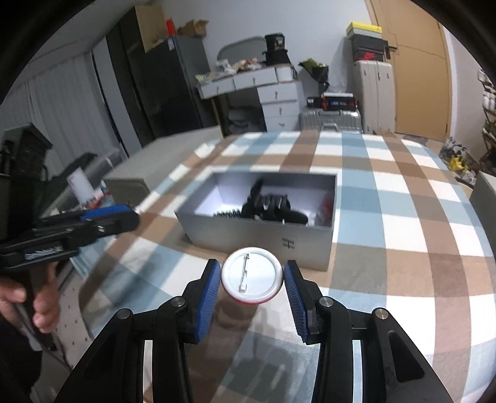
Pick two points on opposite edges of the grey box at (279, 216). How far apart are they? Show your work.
True size ≈ 19.0 cm
Opposite edges: (181, 206), (333, 223)
Apparent size = √((333 - 181)² + (223 - 206)²) = 153 px
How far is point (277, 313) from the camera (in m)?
0.164
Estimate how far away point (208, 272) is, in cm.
10.8
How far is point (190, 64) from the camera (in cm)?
143.9
